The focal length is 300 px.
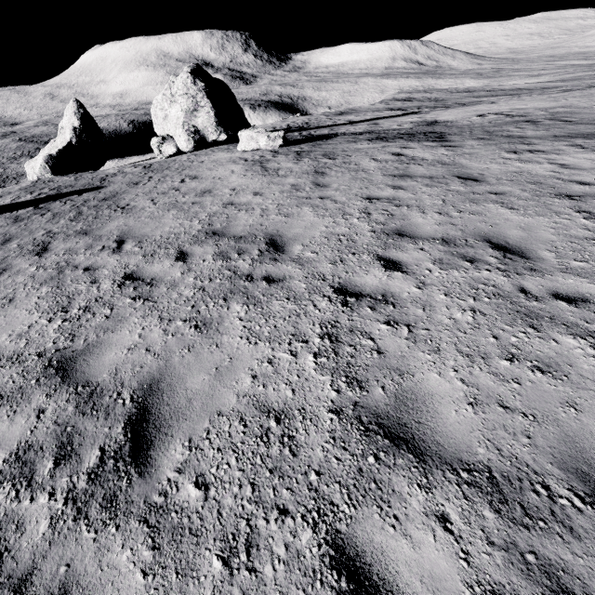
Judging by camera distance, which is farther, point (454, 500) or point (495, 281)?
point (495, 281)

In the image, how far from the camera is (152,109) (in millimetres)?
23484

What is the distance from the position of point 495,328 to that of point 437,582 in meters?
2.67

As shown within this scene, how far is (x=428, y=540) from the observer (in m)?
2.08

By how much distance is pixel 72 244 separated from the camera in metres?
7.63

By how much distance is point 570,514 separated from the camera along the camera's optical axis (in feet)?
6.91

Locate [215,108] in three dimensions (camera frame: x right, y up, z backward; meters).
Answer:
(-6.39, 14.69, -23.09)

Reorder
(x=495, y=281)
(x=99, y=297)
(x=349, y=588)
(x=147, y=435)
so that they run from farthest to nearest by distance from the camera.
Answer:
1. (x=99, y=297)
2. (x=495, y=281)
3. (x=147, y=435)
4. (x=349, y=588)

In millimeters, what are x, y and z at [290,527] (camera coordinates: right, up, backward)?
(-52, -1730, -2236)

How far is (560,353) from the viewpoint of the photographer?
3.19m

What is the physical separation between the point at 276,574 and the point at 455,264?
178 inches

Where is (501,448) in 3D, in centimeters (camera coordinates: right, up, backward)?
(172, -127, -250)

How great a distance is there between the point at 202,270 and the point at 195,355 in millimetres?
2254

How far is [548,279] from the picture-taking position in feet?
13.8

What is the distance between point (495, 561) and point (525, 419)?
1218mm

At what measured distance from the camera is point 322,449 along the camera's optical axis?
2.67 metres

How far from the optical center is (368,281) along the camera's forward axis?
4.66 metres

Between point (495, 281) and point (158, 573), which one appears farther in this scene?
point (495, 281)

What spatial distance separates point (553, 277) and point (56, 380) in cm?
679

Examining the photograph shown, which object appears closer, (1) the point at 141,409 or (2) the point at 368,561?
(2) the point at 368,561

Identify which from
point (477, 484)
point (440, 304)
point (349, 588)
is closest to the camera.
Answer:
point (349, 588)

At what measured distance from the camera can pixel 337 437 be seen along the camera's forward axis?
8.99ft

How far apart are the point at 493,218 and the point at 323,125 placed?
1453 inches
